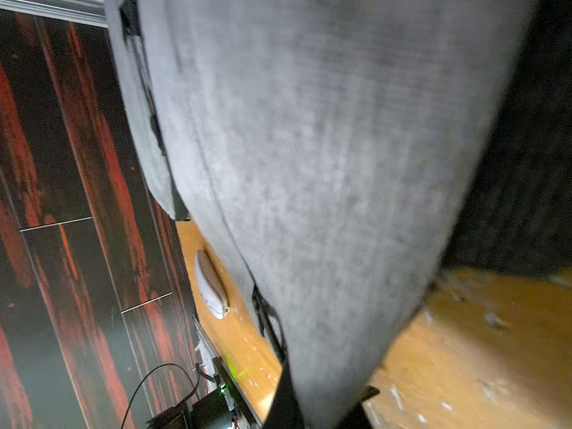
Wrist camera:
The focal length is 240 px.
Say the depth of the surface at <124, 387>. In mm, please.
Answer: ~667 millimeters.
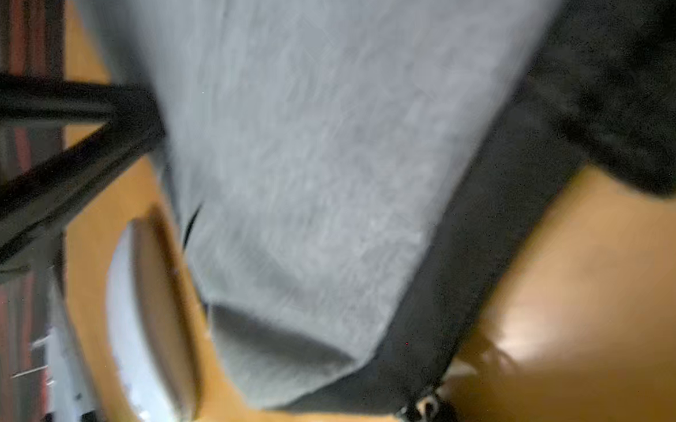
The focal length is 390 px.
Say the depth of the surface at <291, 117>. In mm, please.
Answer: ~93 millimeters.
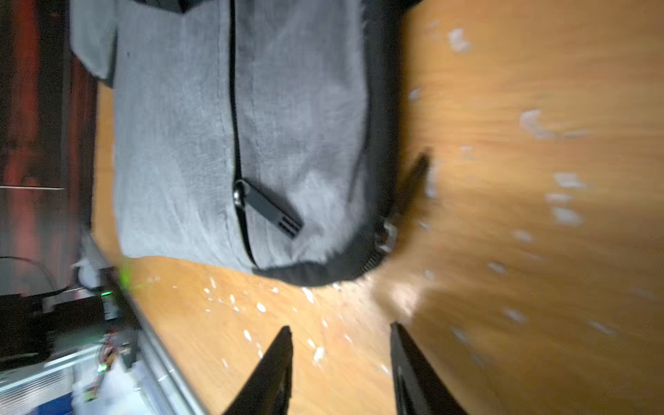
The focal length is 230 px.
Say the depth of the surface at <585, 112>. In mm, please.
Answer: ~73 millimeters.
